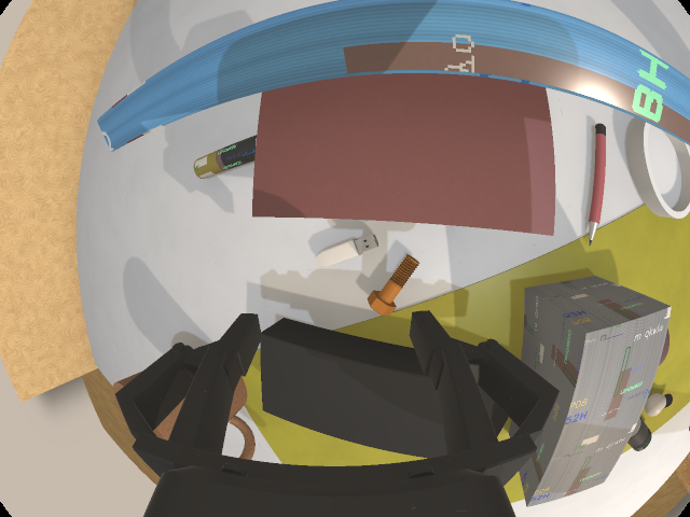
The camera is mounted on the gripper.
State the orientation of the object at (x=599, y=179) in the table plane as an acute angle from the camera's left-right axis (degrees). 78 degrees
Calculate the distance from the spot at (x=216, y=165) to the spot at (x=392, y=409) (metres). 0.210 m
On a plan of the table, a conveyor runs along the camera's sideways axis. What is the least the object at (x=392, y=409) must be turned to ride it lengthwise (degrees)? 7 degrees
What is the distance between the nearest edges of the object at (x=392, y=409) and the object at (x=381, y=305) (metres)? 0.022 m
